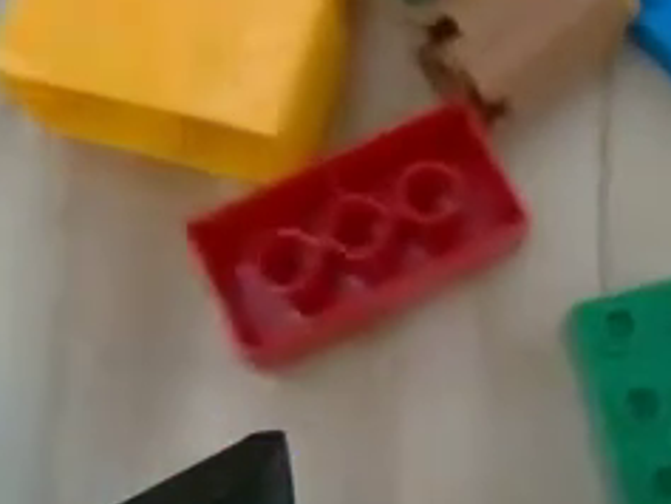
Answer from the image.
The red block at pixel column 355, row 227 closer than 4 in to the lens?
No
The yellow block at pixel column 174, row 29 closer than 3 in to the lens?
No
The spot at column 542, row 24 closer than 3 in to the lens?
No
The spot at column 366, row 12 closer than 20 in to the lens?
Yes
